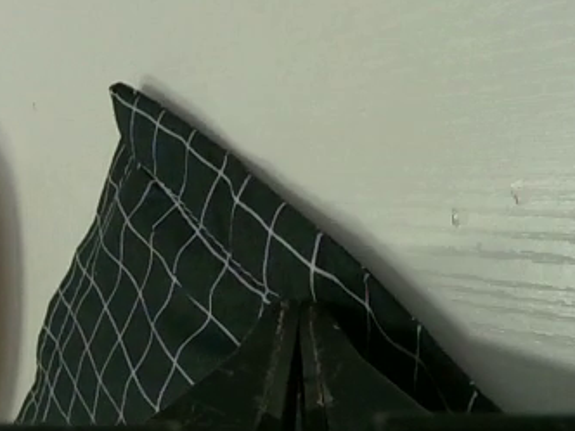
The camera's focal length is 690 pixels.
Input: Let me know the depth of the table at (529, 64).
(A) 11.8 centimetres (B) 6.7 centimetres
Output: A
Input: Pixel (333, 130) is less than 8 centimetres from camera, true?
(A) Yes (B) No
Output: B
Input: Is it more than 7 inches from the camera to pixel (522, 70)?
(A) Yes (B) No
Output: B
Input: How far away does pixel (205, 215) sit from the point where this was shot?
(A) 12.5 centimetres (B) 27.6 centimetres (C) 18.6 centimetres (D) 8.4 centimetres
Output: C
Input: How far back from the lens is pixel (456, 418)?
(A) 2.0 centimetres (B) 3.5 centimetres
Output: B
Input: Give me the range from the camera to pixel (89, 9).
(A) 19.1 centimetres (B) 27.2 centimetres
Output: B
